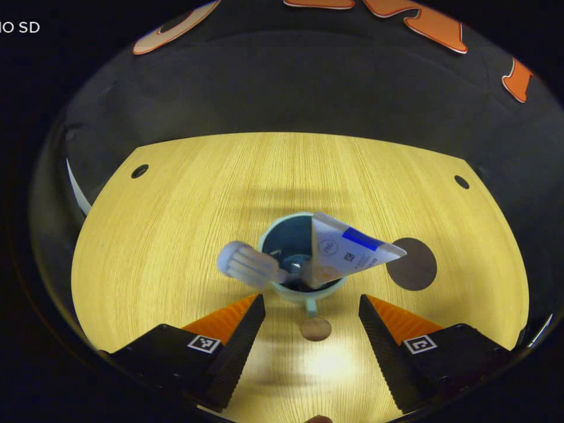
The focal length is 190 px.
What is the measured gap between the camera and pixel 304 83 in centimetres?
29.9

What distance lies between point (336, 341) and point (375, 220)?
0.225 m

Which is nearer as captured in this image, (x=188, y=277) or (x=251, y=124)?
(x=188, y=277)

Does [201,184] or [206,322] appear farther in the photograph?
[201,184]

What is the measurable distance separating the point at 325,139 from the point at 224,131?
264 millimetres

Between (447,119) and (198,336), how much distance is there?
0.636 m

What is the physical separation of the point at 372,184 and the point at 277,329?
0.334 metres

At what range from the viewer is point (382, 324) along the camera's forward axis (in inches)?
3.29

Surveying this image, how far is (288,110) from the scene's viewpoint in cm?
37.1

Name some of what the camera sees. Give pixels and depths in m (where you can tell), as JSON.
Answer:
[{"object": "cup", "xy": [298, 259]}, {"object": "wooden bench", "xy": [172, 235], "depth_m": 0.281}, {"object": "coaster", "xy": [416, 267], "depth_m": 0.225}, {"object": "toothpaste", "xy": [348, 249]}, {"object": "toothbrush", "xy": [248, 266]}]

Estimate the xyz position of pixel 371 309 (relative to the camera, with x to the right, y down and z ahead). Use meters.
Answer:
(0.061, 0.080, 0.105)

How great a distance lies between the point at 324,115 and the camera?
1.237ft

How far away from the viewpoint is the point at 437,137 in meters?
0.364

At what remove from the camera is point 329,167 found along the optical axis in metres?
0.374

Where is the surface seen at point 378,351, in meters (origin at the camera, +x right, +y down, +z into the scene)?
(0.052, 0.096, 0.070)

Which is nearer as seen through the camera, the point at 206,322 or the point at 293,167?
the point at 206,322

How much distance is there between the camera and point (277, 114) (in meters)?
0.385

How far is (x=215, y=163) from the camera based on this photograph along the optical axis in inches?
15.49
